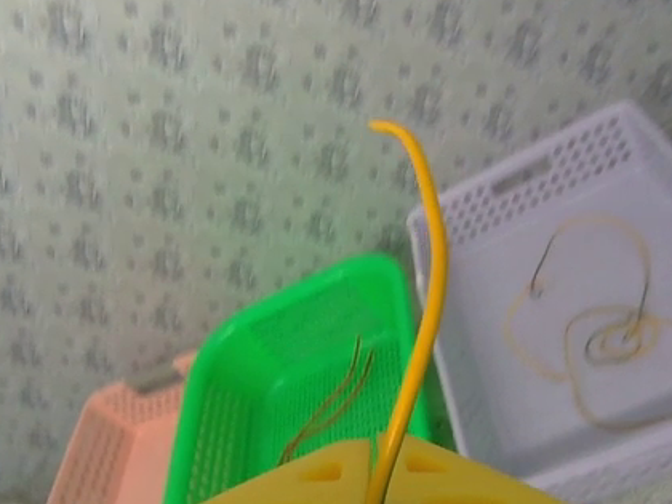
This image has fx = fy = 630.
Am I right that pixel (103, 31) is closer to the camera than pixel (482, 124), or not? yes
Looking at this photo, is pixel (341, 172) farther from the camera than pixel (512, 383)? yes
distance from camera to pixel (184, 104)? Measure in centimeters. Roughly is fine. 62 cm
